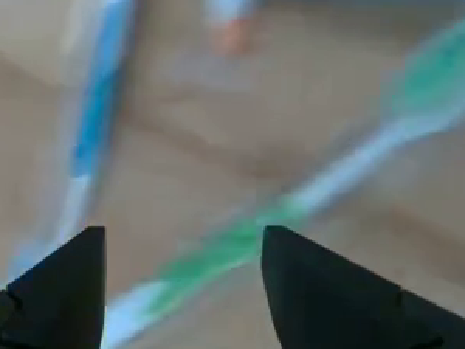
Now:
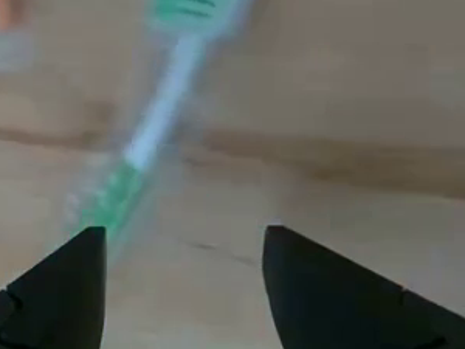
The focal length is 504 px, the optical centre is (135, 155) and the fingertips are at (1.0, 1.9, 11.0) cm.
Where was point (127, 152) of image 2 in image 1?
[294, 193]
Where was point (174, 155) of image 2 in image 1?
[340, 210]
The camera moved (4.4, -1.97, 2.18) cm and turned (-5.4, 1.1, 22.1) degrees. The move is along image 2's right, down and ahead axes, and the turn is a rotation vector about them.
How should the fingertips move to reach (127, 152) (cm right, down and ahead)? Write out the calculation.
Same point in image 1: (294, 193)
Lens distortion: small
Without the rotation = (294, 193) rotated by (5.4, -1.1, -22.1) degrees = (278, 86)
Disparity in x = 278 - 127 = 151 px
Pixels from centre = 278 - 135 = 143 px
Depth = (focal length * move right - pixels from centre * move ahead) / disparity = (504 * 4.4 - 143 * 2.18) / 151 = (2217.6 - 311.74) / 151 = 1905.86 / 151 = 12.6 cm
Right of the camera = (x - centre x) * depth / focal length = (127 - 135) * 12.6 / 504 = -0.2 cm
Down from the camera = (y - centre y) * depth / focal length = (152 - 155) * 12.6 / 504 = -0.1 cm
Offset = (right, down, depth) - fingertips = (-0.2, -0.1, 12.6) - (1.0, 1.9, 11.0) = (-1.2, -2.0, 1.6) cm
Between the fingers? no
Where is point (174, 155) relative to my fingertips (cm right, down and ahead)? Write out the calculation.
Same point in image 1: (340, 210)
Lens distortion: small
Without the rotation = (340, 210) rotated by (5.4, -1.1, -22.1) degrees = (326, 85)
Disparity in x = 326 - 174 = 152 px
Pixels from centre = 326 - 135 = 191 px
Depth = (focal length * move right - pixels from centre * move ahead) / disparity = (504 * 4.4 - 191 * 2.18) / 152 = (2217.6 - 416.38) / 152 = 1801.22 / 152 = 11.9 cm
Right of the camera = (x - centre x) * depth / focal length = (174 - 135) * 11.9 / 504 = 0.9 cm
Down from the camera = (y - centre y) * depth / focal length = (155 - 155) * 11.9 / 504 = 0.0 cm
Offset = (right, down, depth) - fingertips = (0.9, 0.0, 11.9) - (1.0, 1.9, 11.0) = (-0.1, -1.9, 0.9) cm
Between the fingers? maybe
